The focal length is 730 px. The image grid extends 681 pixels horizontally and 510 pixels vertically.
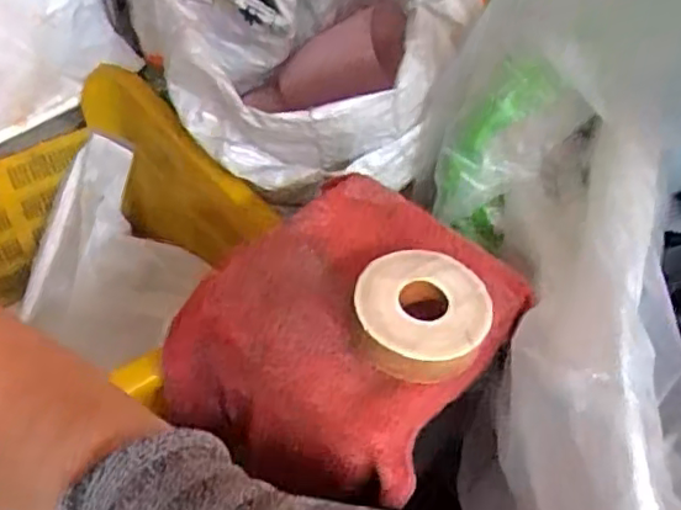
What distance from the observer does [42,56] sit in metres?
0.93

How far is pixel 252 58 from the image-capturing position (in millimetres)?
1063

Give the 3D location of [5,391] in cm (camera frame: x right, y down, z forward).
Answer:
(-12.5, 5.1, 27.2)

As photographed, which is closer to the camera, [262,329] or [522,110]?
[262,329]

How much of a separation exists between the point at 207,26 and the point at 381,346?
28.05 inches

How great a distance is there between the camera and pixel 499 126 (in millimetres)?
654

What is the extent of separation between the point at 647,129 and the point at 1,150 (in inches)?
28.32

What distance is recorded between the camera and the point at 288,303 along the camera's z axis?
1.813 feet

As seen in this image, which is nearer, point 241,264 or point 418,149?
point 241,264

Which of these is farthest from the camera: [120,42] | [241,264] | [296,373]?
[120,42]

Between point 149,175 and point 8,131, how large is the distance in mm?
171

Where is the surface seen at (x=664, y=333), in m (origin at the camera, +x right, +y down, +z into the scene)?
(0.242, 0.059, 0.546)

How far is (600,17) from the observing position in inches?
23.63

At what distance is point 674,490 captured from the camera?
20.41 inches

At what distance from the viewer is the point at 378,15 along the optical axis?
986 mm

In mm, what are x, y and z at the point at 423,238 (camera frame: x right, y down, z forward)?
(70, -14, 610)

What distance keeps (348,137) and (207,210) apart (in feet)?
0.73

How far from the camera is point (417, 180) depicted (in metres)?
0.75

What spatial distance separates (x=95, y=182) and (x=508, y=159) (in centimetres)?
56.0

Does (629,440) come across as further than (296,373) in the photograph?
No

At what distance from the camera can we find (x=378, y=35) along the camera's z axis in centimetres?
100.7

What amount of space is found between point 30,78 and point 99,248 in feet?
0.76

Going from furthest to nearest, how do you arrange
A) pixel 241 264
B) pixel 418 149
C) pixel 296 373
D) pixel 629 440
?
1. pixel 418 149
2. pixel 241 264
3. pixel 296 373
4. pixel 629 440
